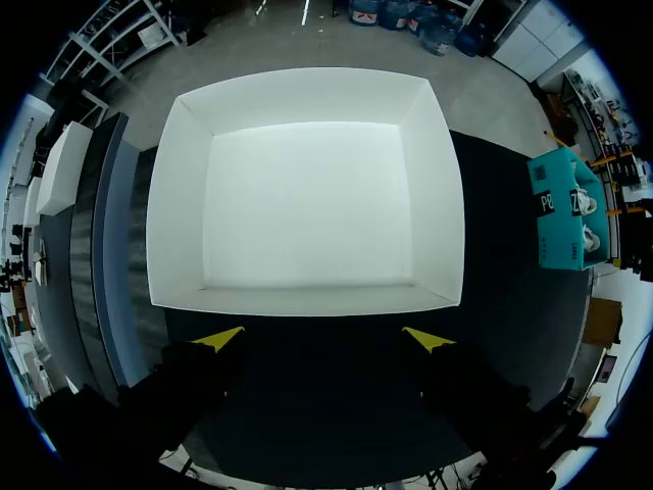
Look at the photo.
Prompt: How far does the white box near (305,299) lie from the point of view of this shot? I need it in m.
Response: I'd estimate 0.27 meters.

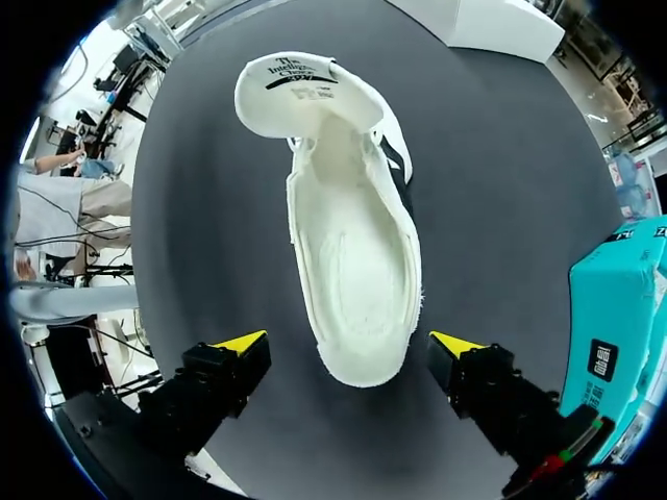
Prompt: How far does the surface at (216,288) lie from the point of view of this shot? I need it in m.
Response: I'd estimate 0.23 meters.

